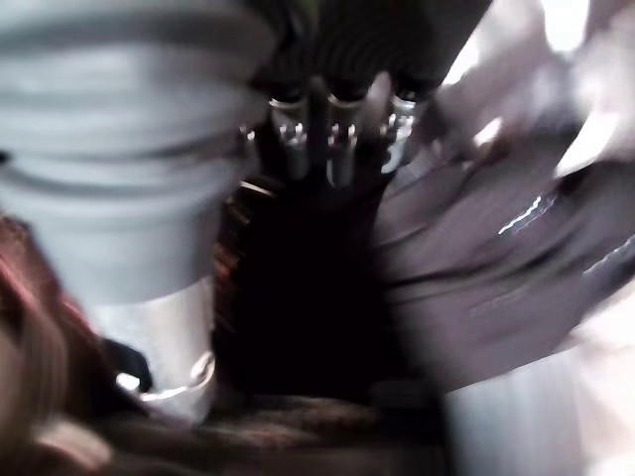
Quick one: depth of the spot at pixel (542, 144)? 16.0 cm
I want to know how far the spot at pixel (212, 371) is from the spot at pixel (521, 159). 17.3 cm
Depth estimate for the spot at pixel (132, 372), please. 7.9 cm
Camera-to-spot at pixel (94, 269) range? 6.3 cm
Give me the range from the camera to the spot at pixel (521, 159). 15.8 cm
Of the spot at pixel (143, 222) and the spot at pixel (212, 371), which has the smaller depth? the spot at pixel (143, 222)
